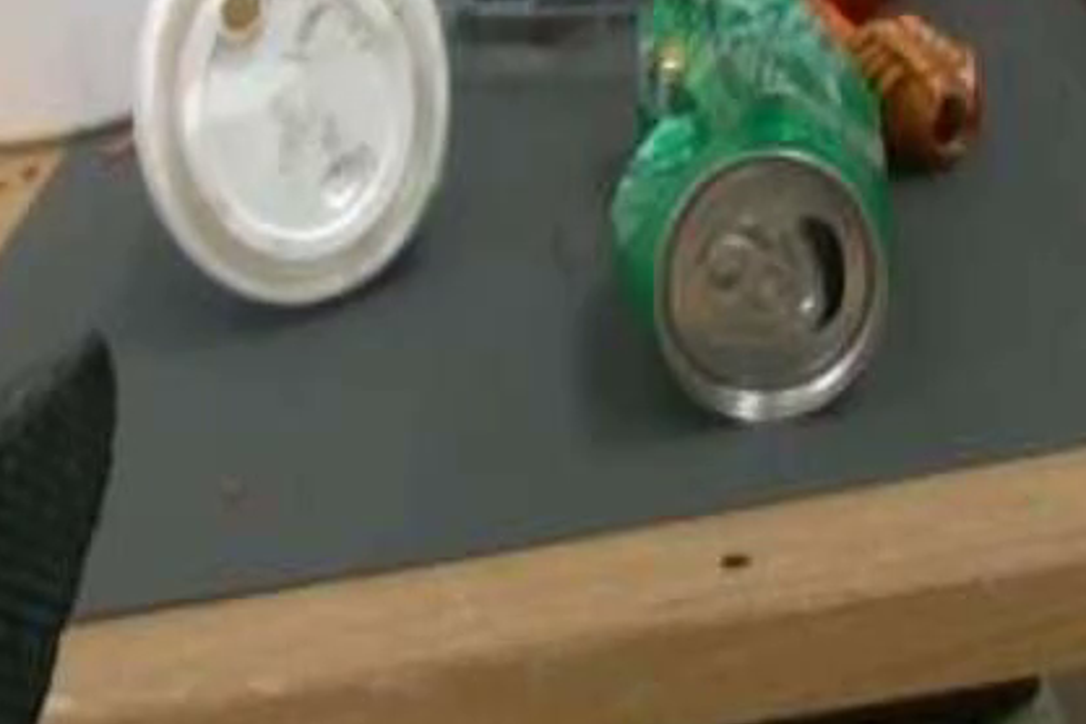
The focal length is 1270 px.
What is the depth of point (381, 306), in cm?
37.8
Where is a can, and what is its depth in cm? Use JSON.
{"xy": [751, 220], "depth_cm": 28.6}
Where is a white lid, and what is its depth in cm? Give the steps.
Pixel: (290, 42)
Edge pixels: (139, 97), (446, 97)
Apparent size = 446 - 139 = 307 px
Real size ≈ 8.8 cm
Depth = focal length × real size / apparent size = 1270 × 8.8 / 307 = 36.4 cm
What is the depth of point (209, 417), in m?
0.345
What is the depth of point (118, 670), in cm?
27.4
